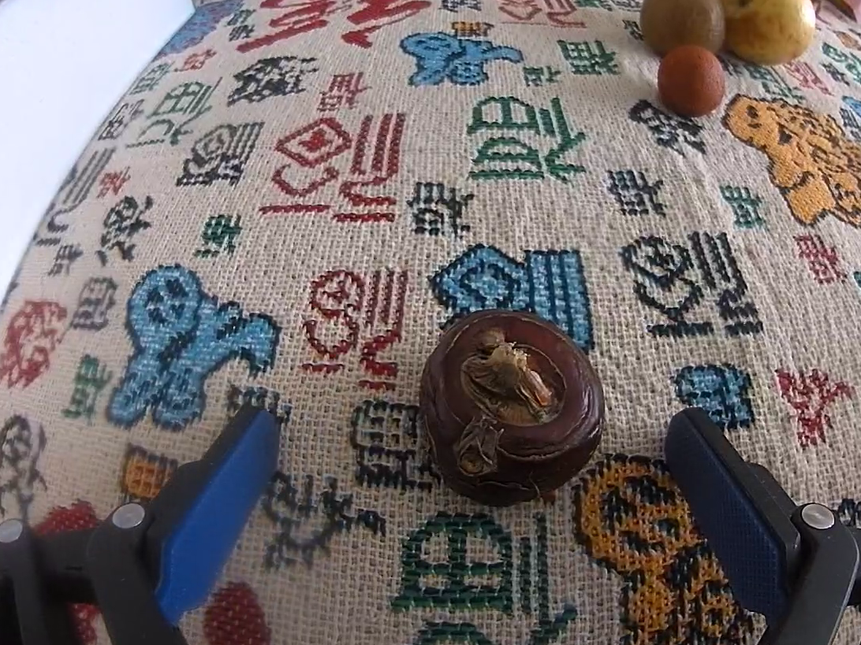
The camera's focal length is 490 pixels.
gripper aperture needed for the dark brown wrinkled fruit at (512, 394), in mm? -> 38 millimeters
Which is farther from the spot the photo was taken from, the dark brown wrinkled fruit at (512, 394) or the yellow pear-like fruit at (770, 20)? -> the yellow pear-like fruit
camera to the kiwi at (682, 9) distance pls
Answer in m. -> 0.197 meters
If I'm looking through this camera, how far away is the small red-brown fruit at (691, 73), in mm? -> 174 millimeters
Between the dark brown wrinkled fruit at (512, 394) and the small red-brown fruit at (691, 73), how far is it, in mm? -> 158 millimeters
